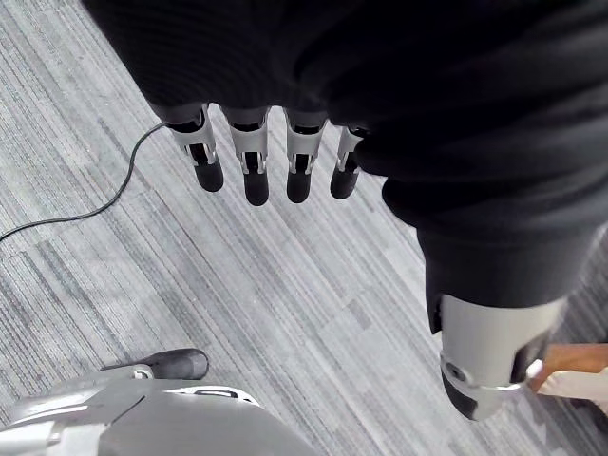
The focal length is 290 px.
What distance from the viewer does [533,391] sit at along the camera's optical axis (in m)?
0.762

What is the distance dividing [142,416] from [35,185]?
0.556m

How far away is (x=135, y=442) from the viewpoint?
173mm

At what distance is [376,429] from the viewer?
23.88 inches

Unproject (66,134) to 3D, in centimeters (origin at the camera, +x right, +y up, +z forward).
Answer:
(-48.1, 20.0, 56.3)

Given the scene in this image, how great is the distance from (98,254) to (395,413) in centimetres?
68.0

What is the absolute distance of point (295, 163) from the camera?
17.2 cm

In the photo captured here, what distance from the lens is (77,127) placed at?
573 mm

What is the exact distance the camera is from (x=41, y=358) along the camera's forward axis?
469mm

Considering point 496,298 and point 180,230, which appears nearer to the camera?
point 496,298

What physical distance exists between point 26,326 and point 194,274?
26.9 cm

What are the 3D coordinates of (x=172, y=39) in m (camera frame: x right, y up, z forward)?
(-0.032, 0.045, 0.066)

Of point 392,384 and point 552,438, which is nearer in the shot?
point 392,384

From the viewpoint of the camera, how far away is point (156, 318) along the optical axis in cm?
53.4

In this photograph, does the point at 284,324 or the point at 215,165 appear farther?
the point at 284,324

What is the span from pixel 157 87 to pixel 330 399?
0.635 m

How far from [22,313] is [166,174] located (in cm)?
33.7

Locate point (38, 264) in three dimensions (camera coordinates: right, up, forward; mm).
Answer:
(-477, -48, 501)

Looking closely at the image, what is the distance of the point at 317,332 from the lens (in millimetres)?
615

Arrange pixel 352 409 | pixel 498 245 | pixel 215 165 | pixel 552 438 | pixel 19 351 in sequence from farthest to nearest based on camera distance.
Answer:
pixel 552 438 > pixel 352 409 > pixel 19 351 > pixel 215 165 > pixel 498 245

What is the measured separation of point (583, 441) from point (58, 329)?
128.4cm

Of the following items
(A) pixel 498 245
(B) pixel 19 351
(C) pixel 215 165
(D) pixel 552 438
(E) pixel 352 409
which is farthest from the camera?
(D) pixel 552 438

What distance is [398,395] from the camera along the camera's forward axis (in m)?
0.639
